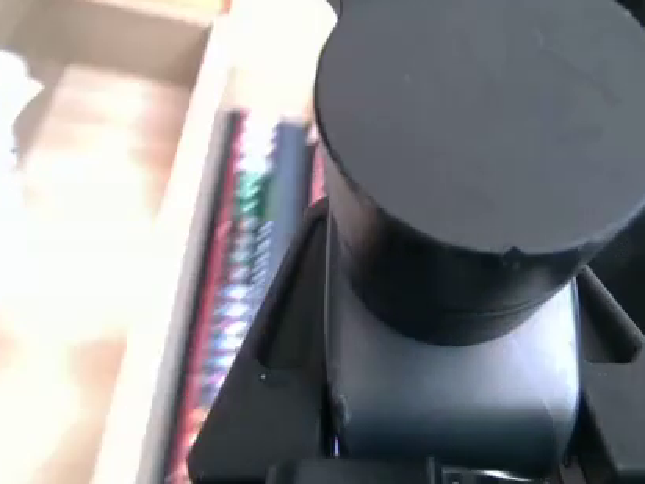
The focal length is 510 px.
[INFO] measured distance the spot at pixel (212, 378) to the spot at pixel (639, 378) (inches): 18.9
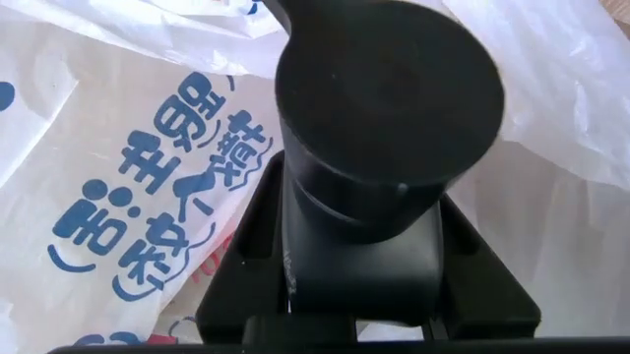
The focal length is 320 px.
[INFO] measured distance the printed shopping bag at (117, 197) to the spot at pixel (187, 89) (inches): 2.3
